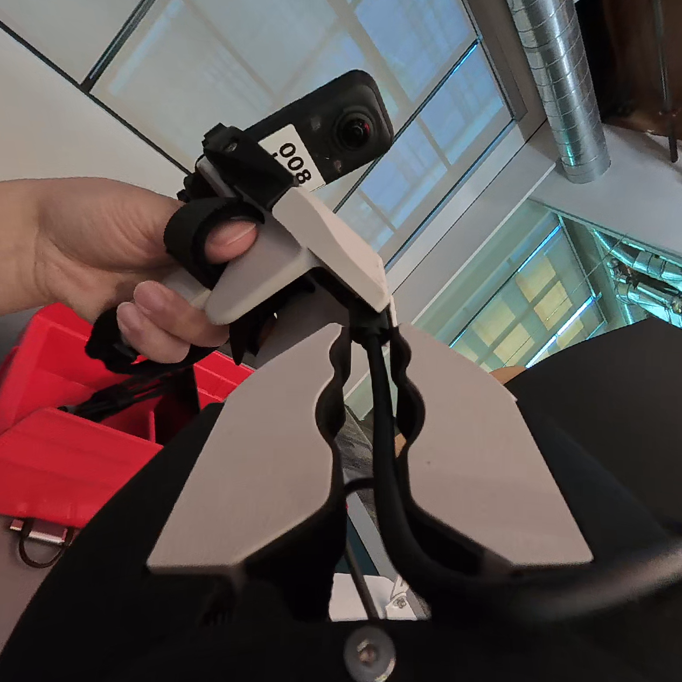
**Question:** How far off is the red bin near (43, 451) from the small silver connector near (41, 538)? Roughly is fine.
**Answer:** Roughly 7 centimetres.

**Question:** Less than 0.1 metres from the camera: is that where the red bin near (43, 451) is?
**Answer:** No.

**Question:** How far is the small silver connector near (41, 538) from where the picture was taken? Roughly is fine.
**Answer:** Roughly 32 centimetres.

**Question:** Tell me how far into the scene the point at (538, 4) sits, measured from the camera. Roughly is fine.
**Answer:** Roughly 232 centimetres.

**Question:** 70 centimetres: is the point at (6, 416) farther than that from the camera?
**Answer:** No.

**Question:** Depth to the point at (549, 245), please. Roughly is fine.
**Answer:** Roughly 455 centimetres.

